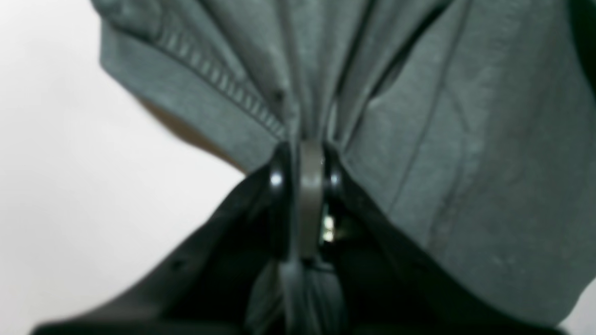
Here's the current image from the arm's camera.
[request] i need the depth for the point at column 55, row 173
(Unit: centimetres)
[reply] 12.8
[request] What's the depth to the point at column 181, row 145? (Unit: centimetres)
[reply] 12.6
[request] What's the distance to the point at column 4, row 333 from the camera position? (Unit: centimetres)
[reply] 13.5
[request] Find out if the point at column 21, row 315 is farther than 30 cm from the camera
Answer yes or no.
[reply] No.
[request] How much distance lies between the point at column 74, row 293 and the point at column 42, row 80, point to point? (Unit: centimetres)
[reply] 10.1
